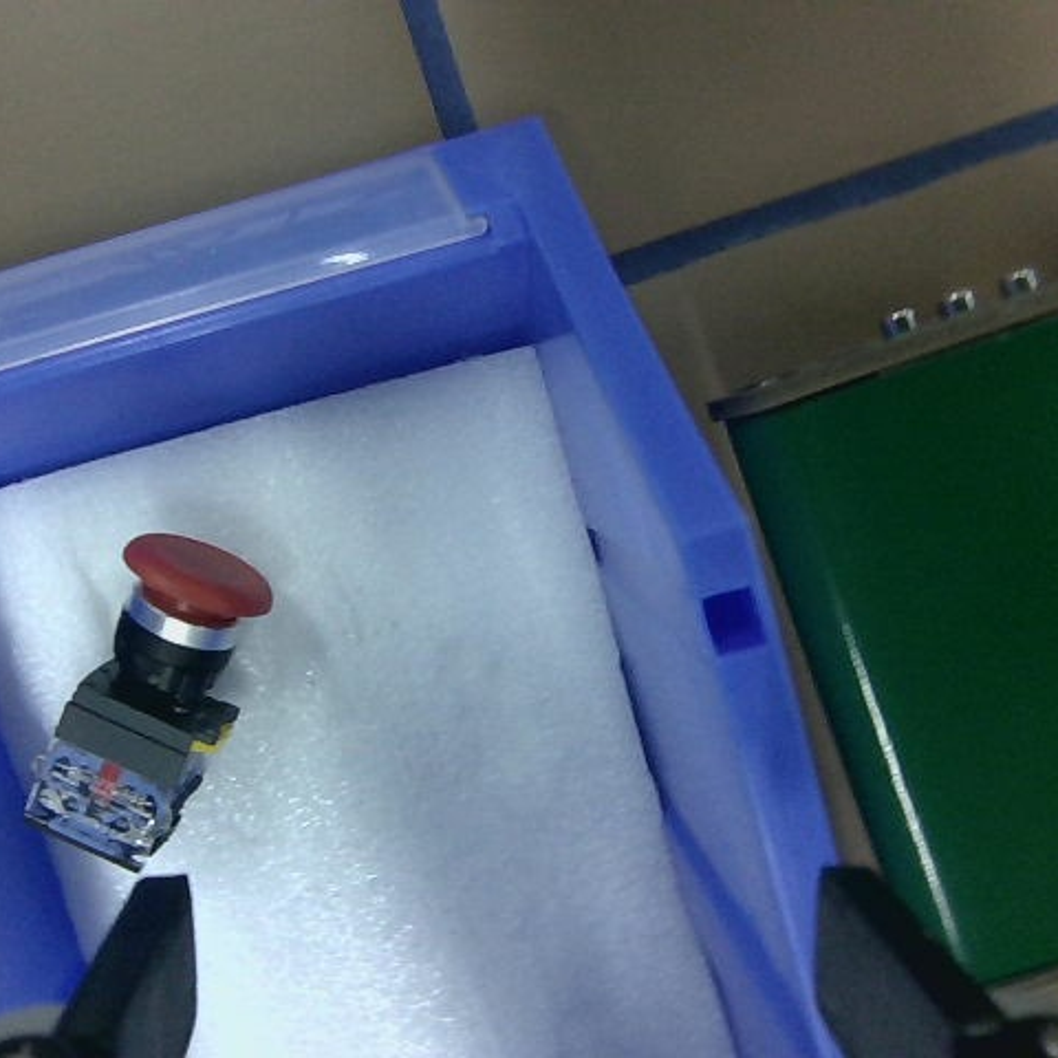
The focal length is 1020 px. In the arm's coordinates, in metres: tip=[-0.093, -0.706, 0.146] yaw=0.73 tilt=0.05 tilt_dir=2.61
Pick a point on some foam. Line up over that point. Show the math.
Foam: pixel (419, 847)
Spot straight below the gripper: (473, 714)
Error right in the image ≈ -0.015 m
Error up in the image ≈ -0.038 m
Image right, in the arm's axes = (cos(yaw), sin(yaw)) = (cos(0.73), sin(0.73)) = (0.745, 0.667)
Image up, in the arm's axes = (-sin(yaw), cos(yaw)) = (-0.667, 0.745)
Move = error right × image right + error up × image up = -0.015 × (0.745, 0.667) + (-0.038) × (-0.667, 0.745) = (0.014, -0.038) m
Goal = tip + move = (-0.093, -0.706) + (0.014, -0.038) = (-0.079, -0.744) m
Distance to move = √(0.014² + (-0.038)²) = 0.040 m
Lined up before the move (within 0.02 m)? 0.040 ≥ 0.02, so no
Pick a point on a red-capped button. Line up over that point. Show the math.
Red-capped button: pixel (199, 583)
Spot straight below the gripper: (473, 714)
Error right in the image ≈ -0.065 m
Error up in the image ≈ 0.041 m
Image right, in the arm's axes = (cos(yaw), sin(yaw)) = (cos(0.73), sin(0.73)) = (0.745, 0.667)
Image up, in the arm's axes = (-sin(yaw), cos(yaw)) = (-0.667, 0.745)
Move = error right × image right + error up × image up = -0.065 × (0.745, 0.667) + 0.041 × (-0.667, 0.745) = (-0.076, -0.013) m
Goal = tip + move = (-0.093, -0.706) + (-0.076, -0.013) = (-0.169, -0.719) m
Distance to move = √((-0.076)² + (-0.013)²) = 0.077 m
Lined up before the move (within 0.02 m)? 0.077 ≥ 0.02, so no
